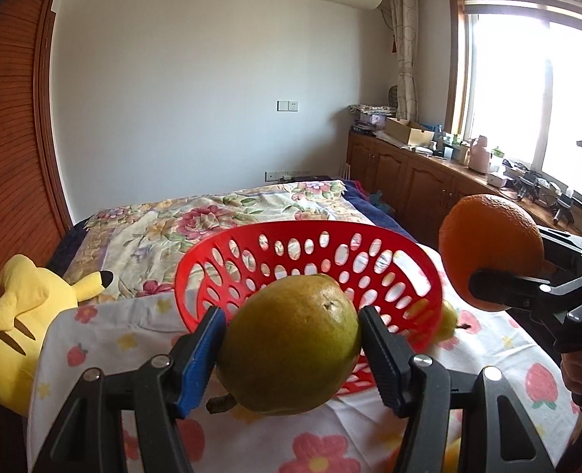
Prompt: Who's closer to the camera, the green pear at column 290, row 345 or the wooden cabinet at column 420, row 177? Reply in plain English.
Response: Of the green pear at column 290, row 345 and the wooden cabinet at column 420, row 177, the shallower in depth is the green pear.

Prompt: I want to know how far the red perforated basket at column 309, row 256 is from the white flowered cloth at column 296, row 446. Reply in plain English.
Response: From the red perforated basket at column 309, row 256 to the white flowered cloth at column 296, row 446 it is 0.23 meters.

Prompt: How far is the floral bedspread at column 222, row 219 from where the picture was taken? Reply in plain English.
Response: The distance from the camera to the floral bedspread at column 222, row 219 is 1.07 meters.

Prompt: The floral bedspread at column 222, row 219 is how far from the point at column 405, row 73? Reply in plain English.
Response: Measured in 3D, the distance from the point at column 405, row 73 to the floral bedspread at column 222, row 219 is 1.79 meters.

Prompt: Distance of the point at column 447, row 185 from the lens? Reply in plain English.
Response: The depth of the point at column 447, row 185 is 1.26 meters.

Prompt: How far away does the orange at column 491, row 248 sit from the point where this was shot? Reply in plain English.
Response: Along the camera's viewing axis, the orange at column 491, row 248 is 0.11 meters out.

